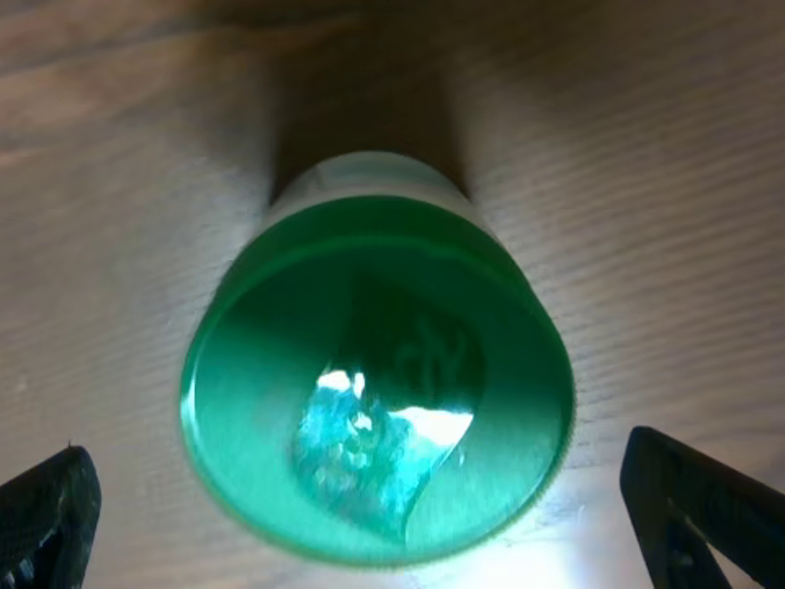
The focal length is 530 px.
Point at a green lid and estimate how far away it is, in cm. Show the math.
Location: (378, 378)
Endpoints: (215, 303), (553, 472)
Size in the image = √((553 - 215)² + (472 - 303)²) = 378 px
Real size ≈ 6.3 cm
Distance from the camera = focal length × real size / size in the image = 530 × 6.3 / 378 = 8.8 cm
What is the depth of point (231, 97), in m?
0.148
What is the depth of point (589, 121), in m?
0.148
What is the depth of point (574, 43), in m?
0.141
